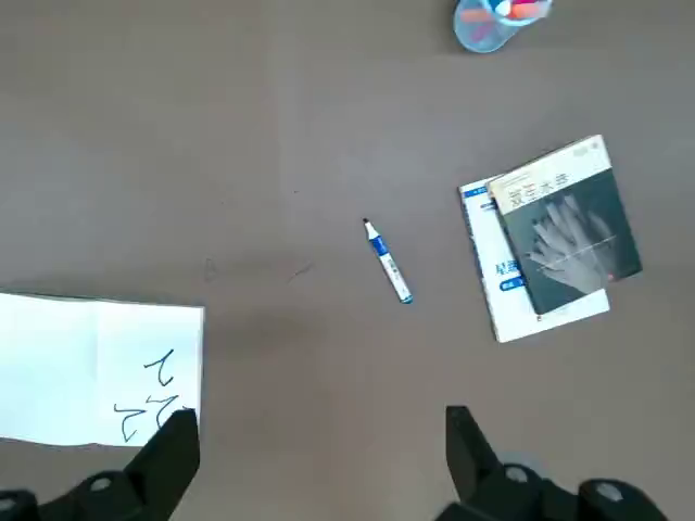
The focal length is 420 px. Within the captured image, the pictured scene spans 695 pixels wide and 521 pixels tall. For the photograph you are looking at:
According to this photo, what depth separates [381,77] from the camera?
57.8cm

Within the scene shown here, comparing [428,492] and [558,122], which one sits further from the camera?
[428,492]

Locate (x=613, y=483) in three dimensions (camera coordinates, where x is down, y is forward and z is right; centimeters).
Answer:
(4.7, 8.9, 5.7)

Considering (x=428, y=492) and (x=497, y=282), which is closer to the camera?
(x=497, y=282)

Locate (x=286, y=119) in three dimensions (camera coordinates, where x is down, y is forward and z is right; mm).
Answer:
(-196, 577, -86)

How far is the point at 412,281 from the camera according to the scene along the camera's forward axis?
613 mm

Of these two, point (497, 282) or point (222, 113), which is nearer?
point (222, 113)

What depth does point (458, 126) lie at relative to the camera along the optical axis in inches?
23.26

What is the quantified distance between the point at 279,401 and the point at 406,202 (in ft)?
1.134

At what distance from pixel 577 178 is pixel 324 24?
1.331ft

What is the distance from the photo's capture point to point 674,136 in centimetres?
60.9

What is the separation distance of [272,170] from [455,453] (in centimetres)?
51.3

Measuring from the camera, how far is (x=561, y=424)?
65.2 cm

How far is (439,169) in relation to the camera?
1.957ft

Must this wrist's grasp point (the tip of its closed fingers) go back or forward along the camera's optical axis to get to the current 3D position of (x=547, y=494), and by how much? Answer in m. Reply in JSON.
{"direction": "back", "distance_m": 0.063}

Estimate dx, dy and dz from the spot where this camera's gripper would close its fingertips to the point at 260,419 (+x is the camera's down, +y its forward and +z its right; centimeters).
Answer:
(18.0, 46.8, -12.4)

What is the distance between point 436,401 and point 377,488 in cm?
16.7

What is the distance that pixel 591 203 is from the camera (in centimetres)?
58.4

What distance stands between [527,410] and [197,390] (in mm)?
499

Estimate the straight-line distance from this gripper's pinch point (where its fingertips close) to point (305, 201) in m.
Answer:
0.461

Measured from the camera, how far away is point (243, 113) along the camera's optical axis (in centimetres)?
57.3

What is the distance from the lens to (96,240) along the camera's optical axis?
0.582m

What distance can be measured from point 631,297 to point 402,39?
510 millimetres

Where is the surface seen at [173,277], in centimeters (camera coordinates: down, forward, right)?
(2.1, 59.3, -24.8)

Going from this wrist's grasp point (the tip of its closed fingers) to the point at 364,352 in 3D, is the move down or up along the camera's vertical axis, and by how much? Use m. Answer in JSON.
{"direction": "down", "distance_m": 0.078}
